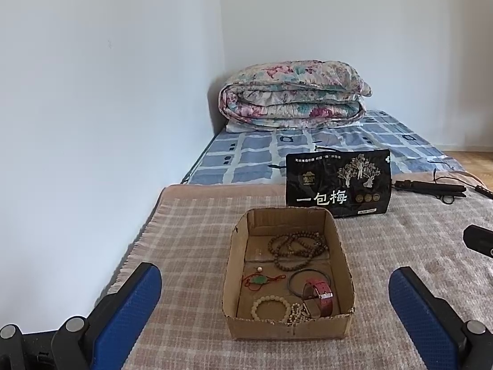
Is the 9 cm finger gap too small to fit the black snack bag at column 349, row 183?
[A] Yes [B] No
A
From the camera's point of view, does the red watch need to move closer or farther to get to the black snack bag at column 349, row 183?
[A] closer [B] farther
B
which way does the black snack bag at column 349, row 183 move in the image to get to the red watch, up or down?
[A] up [B] down
B
Does the black snack bag at column 349, row 183 need moving right or left to be centred horizontally in the frame?
[A] left [B] right
A
